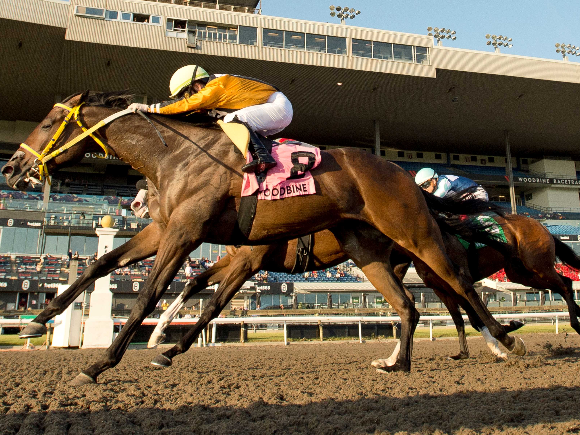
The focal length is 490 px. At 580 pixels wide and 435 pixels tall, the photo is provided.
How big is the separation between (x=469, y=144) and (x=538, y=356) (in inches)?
1394

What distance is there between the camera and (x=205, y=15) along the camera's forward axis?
2463 centimetres

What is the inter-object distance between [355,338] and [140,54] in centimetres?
1806

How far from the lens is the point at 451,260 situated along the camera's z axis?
4.77 metres

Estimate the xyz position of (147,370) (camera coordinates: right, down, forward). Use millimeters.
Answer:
(-1326, 1426, 4545)

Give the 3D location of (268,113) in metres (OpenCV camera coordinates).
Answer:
(-0.17, -0.84, 3.97)

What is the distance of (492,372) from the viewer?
14.9ft

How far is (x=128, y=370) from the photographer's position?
4.45m

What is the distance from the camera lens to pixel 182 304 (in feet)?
16.3

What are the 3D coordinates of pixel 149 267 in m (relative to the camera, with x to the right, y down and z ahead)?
(-6.12, 2.20, 21.21)

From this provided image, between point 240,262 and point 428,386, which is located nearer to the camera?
point 428,386

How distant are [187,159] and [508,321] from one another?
41.7ft

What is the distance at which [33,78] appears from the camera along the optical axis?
25.5 meters

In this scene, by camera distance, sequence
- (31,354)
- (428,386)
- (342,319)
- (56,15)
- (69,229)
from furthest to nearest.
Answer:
(69,229), (56,15), (342,319), (31,354), (428,386)

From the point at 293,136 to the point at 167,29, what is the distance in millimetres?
13624

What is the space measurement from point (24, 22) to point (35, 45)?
1.66 meters

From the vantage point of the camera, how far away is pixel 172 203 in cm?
353

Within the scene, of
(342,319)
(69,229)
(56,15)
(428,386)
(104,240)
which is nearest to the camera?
(428,386)

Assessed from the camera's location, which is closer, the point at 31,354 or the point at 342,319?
the point at 31,354

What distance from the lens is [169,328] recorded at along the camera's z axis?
10226 millimetres

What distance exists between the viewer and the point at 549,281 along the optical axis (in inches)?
252

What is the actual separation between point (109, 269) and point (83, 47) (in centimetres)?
2218

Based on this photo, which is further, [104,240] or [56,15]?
[56,15]
